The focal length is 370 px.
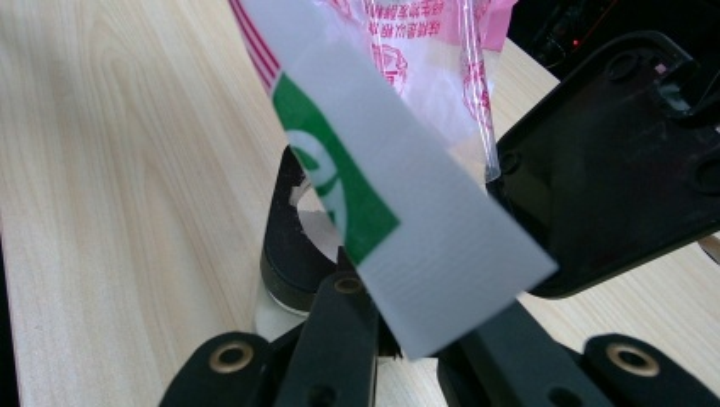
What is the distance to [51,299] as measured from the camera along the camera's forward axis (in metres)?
0.161

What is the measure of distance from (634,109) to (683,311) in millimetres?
271

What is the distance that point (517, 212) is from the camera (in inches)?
5.62

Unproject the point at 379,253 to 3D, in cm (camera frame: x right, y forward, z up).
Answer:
(0.4, 6.9, -0.9)

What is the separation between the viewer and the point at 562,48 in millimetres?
1763

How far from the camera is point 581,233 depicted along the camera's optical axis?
11.5 cm

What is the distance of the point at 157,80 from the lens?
26.7 cm

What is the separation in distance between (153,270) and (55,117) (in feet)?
0.404

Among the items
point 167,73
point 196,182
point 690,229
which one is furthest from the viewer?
point 167,73

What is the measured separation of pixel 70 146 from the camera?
0.694ft

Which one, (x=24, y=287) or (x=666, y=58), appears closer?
(x=666, y=58)

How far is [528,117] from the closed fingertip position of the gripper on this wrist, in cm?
8.0

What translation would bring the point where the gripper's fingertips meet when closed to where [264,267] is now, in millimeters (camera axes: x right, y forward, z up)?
(-40, 8, -14)

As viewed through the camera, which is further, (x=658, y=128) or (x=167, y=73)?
(x=167, y=73)

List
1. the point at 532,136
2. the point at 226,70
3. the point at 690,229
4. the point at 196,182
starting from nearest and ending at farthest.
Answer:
the point at 690,229
the point at 532,136
the point at 196,182
the point at 226,70

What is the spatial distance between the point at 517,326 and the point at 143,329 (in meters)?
0.162

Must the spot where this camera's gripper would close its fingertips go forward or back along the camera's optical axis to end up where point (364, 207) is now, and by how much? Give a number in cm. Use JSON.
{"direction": "back", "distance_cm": 4.3}

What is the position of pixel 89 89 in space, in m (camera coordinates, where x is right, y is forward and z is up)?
(-0.179, 0.243, 0.076)

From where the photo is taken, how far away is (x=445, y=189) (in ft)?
0.209

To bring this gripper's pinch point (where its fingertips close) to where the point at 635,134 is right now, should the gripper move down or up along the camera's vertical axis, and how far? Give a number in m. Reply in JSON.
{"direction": "up", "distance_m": 0.027}

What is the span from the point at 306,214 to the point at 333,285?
5.4 cm

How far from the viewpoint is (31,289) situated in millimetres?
161

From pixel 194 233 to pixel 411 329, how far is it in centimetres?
16.7

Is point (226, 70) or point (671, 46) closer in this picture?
point (671, 46)

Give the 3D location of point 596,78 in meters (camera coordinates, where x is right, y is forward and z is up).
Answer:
(0.082, 0.126, 0.043)

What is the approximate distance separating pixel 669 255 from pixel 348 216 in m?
0.387

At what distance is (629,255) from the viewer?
9.9cm
